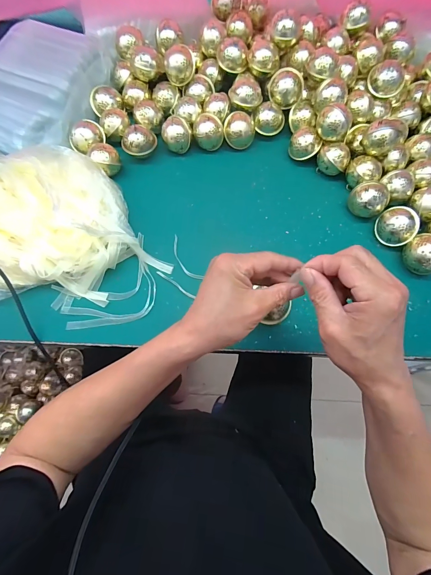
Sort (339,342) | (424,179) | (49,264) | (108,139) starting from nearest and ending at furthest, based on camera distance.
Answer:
(339,342), (49,264), (424,179), (108,139)

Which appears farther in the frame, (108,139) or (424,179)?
(108,139)

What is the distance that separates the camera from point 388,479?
329 millimetres

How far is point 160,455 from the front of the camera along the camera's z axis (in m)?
0.458

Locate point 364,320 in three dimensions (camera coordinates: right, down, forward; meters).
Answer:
(0.126, 0.028, 0.256)

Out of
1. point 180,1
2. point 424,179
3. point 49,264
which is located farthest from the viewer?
point 180,1

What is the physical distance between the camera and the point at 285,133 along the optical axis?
0.604 metres

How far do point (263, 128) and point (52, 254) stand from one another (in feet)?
1.478

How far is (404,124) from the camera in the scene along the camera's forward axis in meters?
0.578

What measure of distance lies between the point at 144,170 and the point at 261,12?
458 mm

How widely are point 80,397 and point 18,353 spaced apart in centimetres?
74.4

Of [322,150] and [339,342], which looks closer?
[339,342]

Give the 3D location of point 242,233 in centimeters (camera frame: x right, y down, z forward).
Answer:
(4.7, -9.3, 52.2)

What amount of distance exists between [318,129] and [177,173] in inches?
10.52

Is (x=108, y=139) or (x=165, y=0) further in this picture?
(x=165, y=0)

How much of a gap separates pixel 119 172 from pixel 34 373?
68.3cm

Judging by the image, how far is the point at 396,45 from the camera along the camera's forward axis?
2.015 ft

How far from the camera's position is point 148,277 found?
48.4 centimetres

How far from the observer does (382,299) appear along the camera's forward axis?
0.246 metres

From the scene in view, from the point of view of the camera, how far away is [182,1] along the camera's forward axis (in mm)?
1011

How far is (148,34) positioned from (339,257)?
691 mm

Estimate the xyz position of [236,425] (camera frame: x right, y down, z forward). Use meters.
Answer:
(0.040, 0.259, 0.568)

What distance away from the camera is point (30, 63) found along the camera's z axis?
1.977 ft
